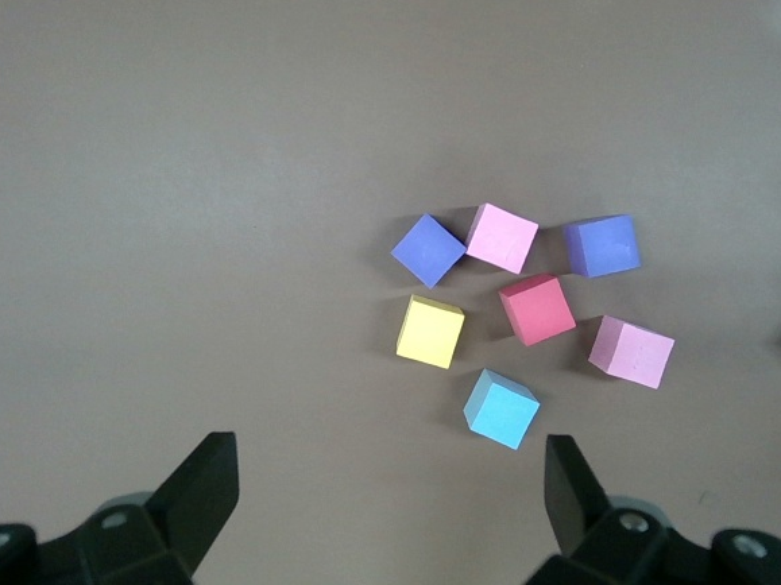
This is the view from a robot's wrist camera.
To bring the light-blue block @ <502, 406> over to the pink block @ <534, 302>, does the robot need to move it down or up in the image?
up

The camera is staying still. Which way should the pink block @ <534, 302> move so it's centred from side to side in the photo?
left

Along the horizontal axis, is the light-blue block @ <502, 406> to the left of the gripper? (Y/N)
N

